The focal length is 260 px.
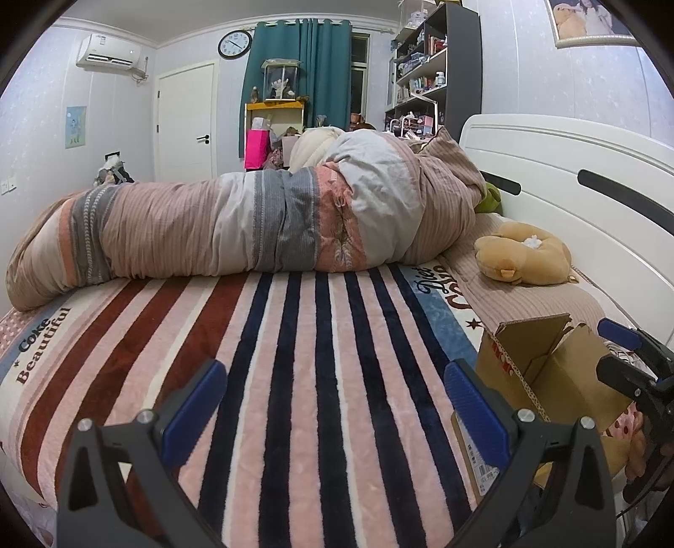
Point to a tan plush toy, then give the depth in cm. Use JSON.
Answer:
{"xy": [522, 259], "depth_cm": 46.7}

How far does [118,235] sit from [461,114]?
1.719m

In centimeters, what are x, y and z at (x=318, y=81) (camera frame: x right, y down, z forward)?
(-19.2, -221.7, 216.3)

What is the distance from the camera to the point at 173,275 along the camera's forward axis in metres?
0.566

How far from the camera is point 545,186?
0.666 meters

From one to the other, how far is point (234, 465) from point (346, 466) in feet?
0.442

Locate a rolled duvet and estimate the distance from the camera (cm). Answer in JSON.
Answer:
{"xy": [253, 228], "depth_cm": 54.9}

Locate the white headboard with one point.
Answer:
[569,190]

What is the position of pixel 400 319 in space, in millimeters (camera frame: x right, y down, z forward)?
(131, 69, 517)

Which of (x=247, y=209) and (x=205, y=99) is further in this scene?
(x=205, y=99)

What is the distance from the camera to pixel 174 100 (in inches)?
82.67

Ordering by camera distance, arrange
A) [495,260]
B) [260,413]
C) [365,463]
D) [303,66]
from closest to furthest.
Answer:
[365,463], [260,413], [495,260], [303,66]

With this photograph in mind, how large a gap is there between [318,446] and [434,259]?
2.183 ft

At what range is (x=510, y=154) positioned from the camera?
839 mm

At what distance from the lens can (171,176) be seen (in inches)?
102.74

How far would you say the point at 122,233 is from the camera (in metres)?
0.458

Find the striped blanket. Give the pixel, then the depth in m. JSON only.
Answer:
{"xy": [295, 337], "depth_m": 0.455}

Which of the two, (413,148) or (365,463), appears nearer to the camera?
(365,463)

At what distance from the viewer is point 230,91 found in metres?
2.184

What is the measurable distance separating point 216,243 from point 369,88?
2.872 metres

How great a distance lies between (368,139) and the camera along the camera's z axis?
59.3 cm
